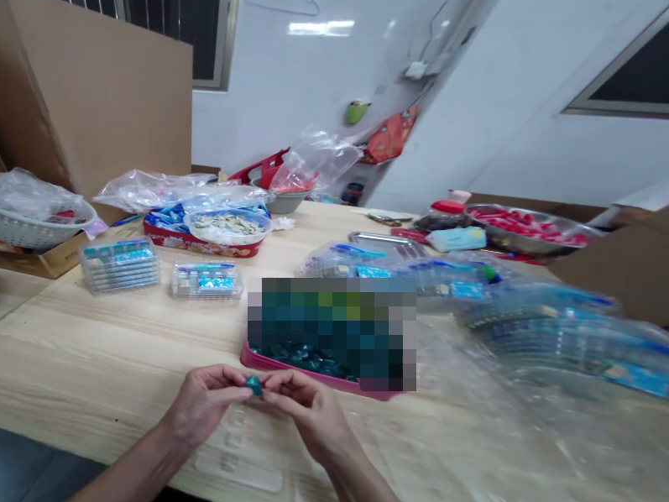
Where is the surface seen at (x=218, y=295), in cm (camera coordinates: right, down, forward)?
(-22.1, 12.1, 51.1)

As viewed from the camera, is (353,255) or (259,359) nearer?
(259,359)

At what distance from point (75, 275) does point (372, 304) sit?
2.241 feet

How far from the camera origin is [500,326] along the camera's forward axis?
675 mm

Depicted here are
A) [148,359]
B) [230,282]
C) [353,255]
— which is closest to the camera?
[148,359]

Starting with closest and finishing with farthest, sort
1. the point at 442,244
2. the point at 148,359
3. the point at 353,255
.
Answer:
1. the point at 148,359
2. the point at 353,255
3. the point at 442,244

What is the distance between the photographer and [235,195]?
0.848 meters

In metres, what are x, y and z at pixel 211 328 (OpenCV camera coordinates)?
(-0.213, 0.195, 0.451)

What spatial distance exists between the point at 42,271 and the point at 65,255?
2.64 inches

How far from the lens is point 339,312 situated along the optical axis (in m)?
0.642

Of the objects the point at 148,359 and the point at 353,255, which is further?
the point at 353,255

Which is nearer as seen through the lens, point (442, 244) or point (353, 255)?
point (353, 255)

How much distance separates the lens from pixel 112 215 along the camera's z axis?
620 millimetres

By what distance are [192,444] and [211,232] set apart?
554 mm

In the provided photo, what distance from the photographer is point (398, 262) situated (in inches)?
26.95

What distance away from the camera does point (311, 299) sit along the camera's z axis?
2.040 ft

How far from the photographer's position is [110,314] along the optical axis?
0.377 meters

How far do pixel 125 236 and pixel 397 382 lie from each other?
747mm

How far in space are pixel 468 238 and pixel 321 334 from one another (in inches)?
31.19

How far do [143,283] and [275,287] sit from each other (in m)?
0.294

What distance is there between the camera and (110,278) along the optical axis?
388 mm

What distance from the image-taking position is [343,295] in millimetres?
650

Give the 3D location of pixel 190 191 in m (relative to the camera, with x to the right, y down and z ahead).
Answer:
(-0.421, -0.260, 0.757)
